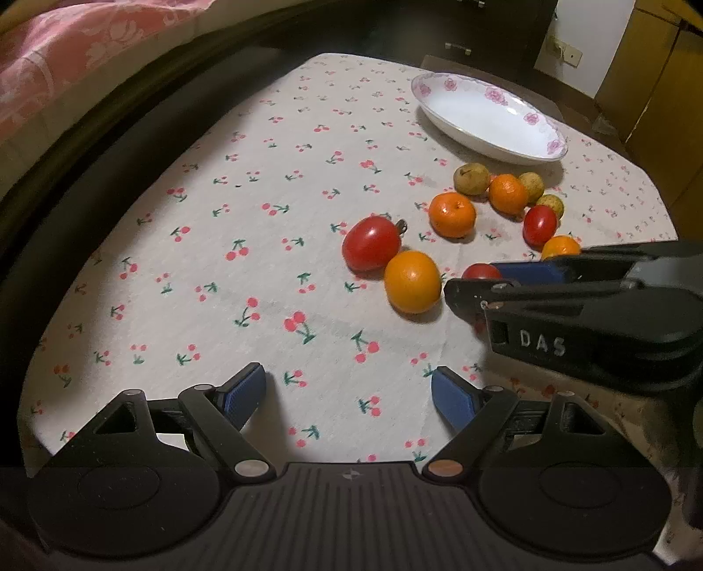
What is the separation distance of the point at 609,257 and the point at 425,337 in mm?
114

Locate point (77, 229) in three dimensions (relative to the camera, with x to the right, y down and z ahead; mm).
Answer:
(-195, -47, 170)

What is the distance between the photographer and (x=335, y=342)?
0.178m

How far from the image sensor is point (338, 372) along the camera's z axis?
16.9 cm

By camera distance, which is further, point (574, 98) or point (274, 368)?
point (574, 98)

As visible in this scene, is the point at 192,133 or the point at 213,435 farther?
the point at 192,133

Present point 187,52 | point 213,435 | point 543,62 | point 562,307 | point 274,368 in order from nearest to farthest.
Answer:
1. point 213,435
2. point 562,307
3. point 274,368
4. point 187,52
5. point 543,62

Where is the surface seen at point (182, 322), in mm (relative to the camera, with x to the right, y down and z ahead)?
(-97, 15, 172)

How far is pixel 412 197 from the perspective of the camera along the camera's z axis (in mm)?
244

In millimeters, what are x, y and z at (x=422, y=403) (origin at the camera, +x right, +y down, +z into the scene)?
(39, 57, 165)

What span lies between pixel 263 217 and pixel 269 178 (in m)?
0.041

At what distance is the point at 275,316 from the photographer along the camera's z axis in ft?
0.594

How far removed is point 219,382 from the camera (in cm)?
15.8

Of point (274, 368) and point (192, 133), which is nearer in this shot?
point (274, 368)

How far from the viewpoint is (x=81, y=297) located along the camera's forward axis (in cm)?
16.7

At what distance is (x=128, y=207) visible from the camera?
21.2 centimetres

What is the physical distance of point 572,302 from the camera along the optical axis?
0.301ft

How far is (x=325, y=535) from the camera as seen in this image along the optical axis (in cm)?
4.3

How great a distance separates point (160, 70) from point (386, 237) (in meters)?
0.249

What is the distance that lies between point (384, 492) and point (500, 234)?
0.752ft

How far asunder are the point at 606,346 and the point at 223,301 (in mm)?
184

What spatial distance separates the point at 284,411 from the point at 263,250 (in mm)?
102

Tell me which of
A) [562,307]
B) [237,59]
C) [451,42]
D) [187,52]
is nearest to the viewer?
[562,307]
